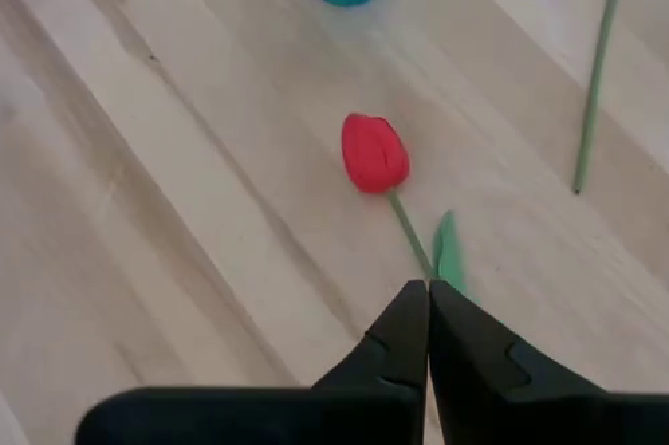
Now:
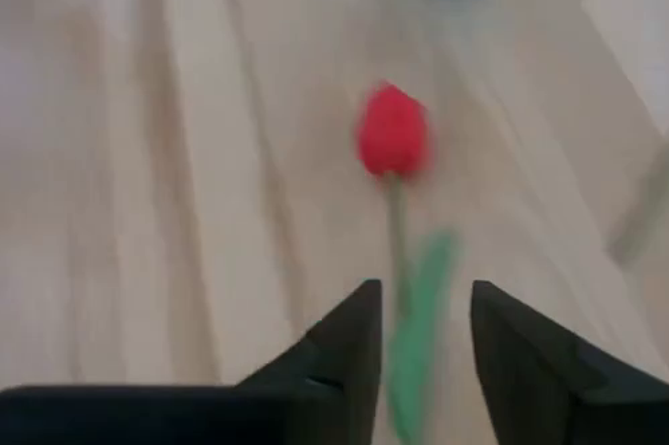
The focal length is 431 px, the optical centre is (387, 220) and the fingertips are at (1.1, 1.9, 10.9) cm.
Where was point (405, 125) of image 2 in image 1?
[385, 147]
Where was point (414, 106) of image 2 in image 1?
[386, 127]
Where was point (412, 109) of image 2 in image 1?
[385, 131]
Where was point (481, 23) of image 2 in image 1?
[401, 26]
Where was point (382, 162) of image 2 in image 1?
[379, 184]
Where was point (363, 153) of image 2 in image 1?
[357, 181]
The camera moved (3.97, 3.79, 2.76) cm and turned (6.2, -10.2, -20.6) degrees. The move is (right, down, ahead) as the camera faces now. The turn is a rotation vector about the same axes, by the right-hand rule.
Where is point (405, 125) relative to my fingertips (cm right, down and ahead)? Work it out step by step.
In image 1: (385, 147)
Lens distortion: small
Corrected for the turn = (385, 147) rotated by (-6.2, 10.2, 20.6) degrees = (478, 210)
Disparity in y = 210 - 125 = 85 px
Pixels from centre = 210 - 220 = -10 px
Depth = (focal length * move down - pixels from centre * move ahead) / disparity = (431 * 3.79 - (-10) * 2.76) / 85 = (1633.49 - (-27.6)) / 85 = 1661.09 / 85 = 19.5 cm
Right of the camera = (x - centre x) * depth / focal length = (405 - 387) * 19.5 / 431 = 0.8 cm
Down from the camera = (y - centre y) * depth / focal length = (125 - 220) * 19.5 / 431 = -4.3 cm
Offset = (right, down, depth) - fingertips = (0.8, -4.3, 19.5) - (1.1, 1.9, 10.9) = (-0.3, -6.2, 8.6) cm
Would closing now pinch that exact spot? no
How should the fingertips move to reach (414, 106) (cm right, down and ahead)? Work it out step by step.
In image 1: (386, 127)
Lens distortion: small
Corrected for the turn = (386, 127) rotated by (-6.2, 10.2, 20.6) degrees = (486, 192)
Disparity in y = 192 - 106 = 86 px
Pixels from centre = 192 - 220 = -28 px
Depth = (focal length * move down - pixels from centre * move ahead) / disparity = (431 * 3.79 - (-28) * 2.76) / 86 = (1633.49 - (-77.28)) / 86 = 1710.77 / 86 = 19.9 cm
Right of the camera = (x - centre x) * depth / focal length = (414 - 387) * 19.9 / 431 = 1.2 cm
Down from the camera = (y - centre y) * depth / focal length = (106 - 220) * 19.9 / 431 = -5.3 cm
Offset = (right, down, depth) - fingertips = (1.2, -5.3, 19.9) - (1.1, 1.9, 10.9) = (0.1, -7.2, 9.0) cm
Would closing now pinch that exact spot? no
